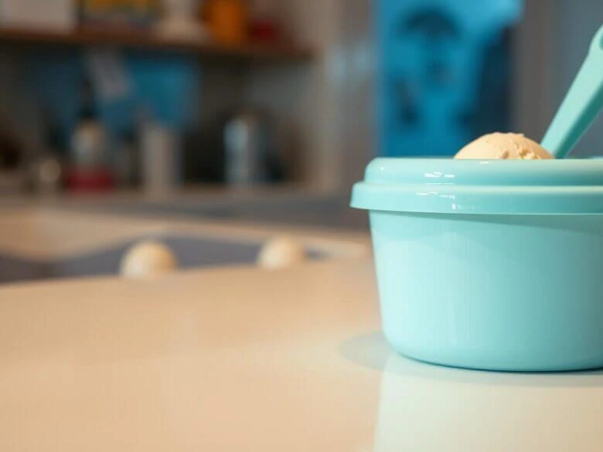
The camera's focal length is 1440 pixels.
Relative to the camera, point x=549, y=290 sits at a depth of 525 mm.
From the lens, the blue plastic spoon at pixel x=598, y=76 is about 555 mm away.
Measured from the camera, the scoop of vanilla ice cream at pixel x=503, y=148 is 559 mm away.
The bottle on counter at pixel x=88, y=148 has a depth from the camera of 2306 mm.
